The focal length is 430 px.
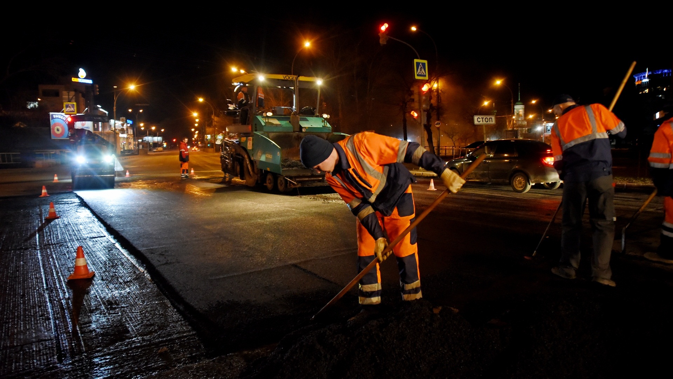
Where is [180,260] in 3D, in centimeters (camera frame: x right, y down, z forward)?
(-194, 89, 533)

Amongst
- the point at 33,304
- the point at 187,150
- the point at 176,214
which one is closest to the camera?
the point at 33,304

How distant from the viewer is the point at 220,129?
60.3m

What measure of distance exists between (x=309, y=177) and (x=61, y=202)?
6414mm

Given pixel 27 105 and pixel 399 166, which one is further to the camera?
pixel 27 105

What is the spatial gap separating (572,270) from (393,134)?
185 feet

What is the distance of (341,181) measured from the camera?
11.1 feet

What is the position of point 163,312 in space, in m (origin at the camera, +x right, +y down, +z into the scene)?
(-1.54, 1.09, 3.82)

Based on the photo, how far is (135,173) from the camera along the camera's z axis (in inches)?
815

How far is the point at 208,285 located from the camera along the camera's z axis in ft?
14.5

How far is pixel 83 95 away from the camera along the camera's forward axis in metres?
67.9

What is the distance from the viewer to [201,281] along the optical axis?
4.53 metres

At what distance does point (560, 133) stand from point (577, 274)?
143 centimetres

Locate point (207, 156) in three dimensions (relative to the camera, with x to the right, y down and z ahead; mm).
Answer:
(-12863, -3273, 42875)

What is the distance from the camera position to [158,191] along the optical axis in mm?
12820

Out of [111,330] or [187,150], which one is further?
[187,150]

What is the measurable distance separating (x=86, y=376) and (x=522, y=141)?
1155 centimetres

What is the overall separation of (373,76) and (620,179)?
83.5 feet

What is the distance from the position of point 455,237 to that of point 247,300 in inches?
131

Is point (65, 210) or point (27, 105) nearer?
point (65, 210)

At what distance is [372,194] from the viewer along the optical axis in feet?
10.8

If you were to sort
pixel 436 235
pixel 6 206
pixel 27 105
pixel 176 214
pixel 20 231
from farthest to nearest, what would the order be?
pixel 27 105, pixel 6 206, pixel 176 214, pixel 20 231, pixel 436 235

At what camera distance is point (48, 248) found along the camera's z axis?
616cm
